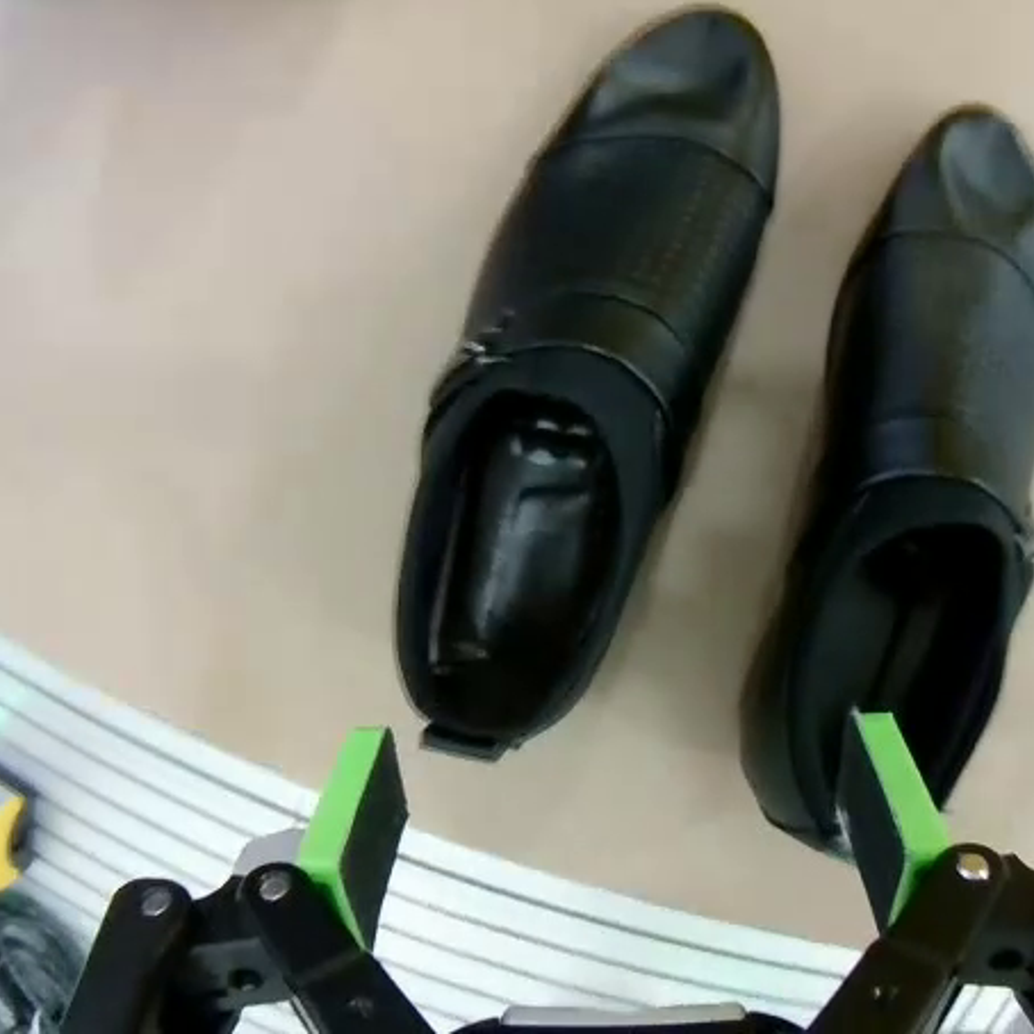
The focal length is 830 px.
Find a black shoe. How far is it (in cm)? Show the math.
Position in the image: (622, 253)
Edge pixels: (466, 339), (696, 420)
Apparent span = √((696 − 466)² + (420 − 339)²) = 244 px
Real span ≈ 7.2 cm
Distance = focal length × real span ÷ apparent span = 830 × 7.2 ÷ 244 = 24.5 cm
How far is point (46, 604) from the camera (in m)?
0.331
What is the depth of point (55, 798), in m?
0.493
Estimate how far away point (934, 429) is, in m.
0.224
